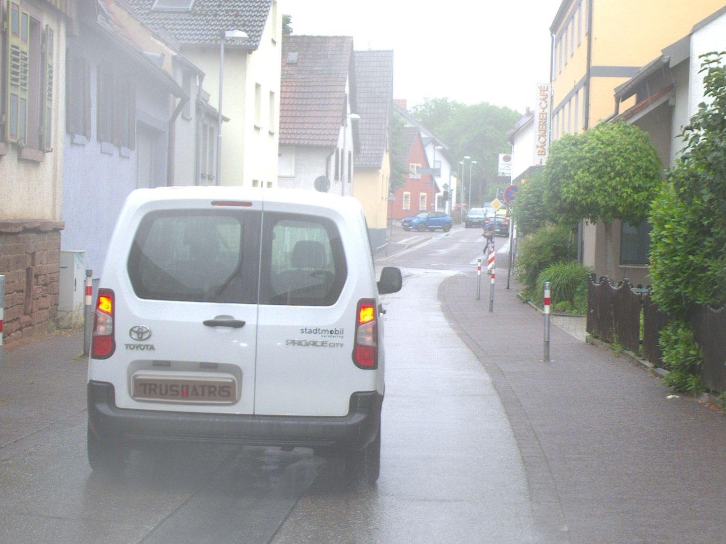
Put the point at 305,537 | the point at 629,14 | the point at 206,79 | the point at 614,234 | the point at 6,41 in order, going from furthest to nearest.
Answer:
1. the point at 629,14
2. the point at 206,79
3. the point at 614,234
4. the point at 6,41
5. the point at 305,537

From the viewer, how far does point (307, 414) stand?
958 centimetres

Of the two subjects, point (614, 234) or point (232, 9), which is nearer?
point (614, 234)

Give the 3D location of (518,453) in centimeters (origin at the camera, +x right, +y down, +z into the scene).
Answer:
(112, 129, 1216)

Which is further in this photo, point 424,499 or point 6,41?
point 6,41

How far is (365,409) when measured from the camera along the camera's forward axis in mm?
9580

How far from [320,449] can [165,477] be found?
0.89 metres

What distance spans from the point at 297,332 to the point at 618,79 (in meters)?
38.4

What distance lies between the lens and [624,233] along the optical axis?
1352 inches

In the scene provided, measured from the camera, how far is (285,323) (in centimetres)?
957

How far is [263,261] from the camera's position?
9.62 meters

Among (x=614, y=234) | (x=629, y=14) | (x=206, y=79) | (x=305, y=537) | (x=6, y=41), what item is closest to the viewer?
(x=305, y=537)

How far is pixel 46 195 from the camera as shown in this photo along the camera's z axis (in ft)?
66.3

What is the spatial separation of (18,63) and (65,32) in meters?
2.56

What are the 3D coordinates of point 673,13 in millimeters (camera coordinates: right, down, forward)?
(8548, -7076, 46586)

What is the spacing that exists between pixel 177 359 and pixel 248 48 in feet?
124

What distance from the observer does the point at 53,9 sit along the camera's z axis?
2021 centimetres

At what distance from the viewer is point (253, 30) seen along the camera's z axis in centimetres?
4734

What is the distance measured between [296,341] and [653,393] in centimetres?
769

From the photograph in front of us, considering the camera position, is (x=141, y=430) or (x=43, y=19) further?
(x=43, y=19)

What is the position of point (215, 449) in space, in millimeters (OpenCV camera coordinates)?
(-833, 991, 9531)

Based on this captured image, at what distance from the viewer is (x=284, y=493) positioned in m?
9.67

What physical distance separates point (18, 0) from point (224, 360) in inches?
387
